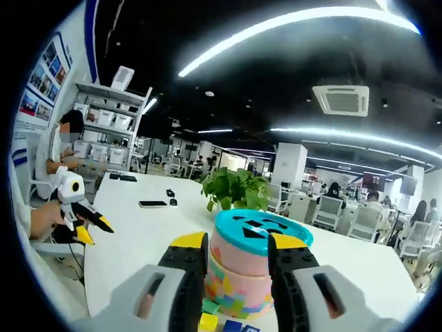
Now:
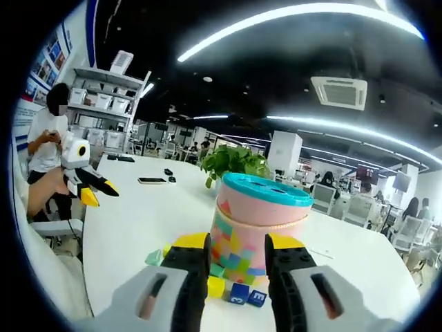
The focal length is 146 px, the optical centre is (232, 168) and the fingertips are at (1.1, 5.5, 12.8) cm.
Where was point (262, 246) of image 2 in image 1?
[254, 290]
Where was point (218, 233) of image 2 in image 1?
[212, 275]
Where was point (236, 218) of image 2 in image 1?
[228, 267]
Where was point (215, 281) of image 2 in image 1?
[208, 317]
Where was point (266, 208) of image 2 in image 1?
[259, 261]
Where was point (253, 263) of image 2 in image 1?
[246, 304]
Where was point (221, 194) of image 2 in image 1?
[213, 240]
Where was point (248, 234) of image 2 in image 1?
[241, 282]
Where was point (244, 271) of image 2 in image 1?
[238, 309]
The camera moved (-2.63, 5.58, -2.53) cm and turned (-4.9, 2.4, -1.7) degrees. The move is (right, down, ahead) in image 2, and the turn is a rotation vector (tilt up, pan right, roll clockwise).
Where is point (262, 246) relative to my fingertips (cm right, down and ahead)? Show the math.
Match in image 1: (254, 290)
Lens distortion: too large to triangulate
Estimated depth ≈ 21.3 cm
Right of the camera ≈ 4.9 cm
Down from the camera ≈ 12.9 cm
From the fingertips = (right, down, depth) - fingertips = (4.9, 12.9, 21.3) - (1.1, 5.5, 12.8) = (3.8, 7.4, 8.5) cm
Between the fingers? no
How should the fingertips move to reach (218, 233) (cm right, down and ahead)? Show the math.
Match in image 1: (212, 275)
Lens distortion: too large to triangulate
Estimated depth ≈ 25.7 cm
Right of the camera ≈ -2.7 cm
Down from the camera ≈ 12.3 cm
From the fingertips = (right, down, depth) - fingertips = (-2.7, 12.3, 25.7) - (1.1, 5.5, 12.8) = (-3.8, 6.8, 12.9) cm
Between the fingers? no
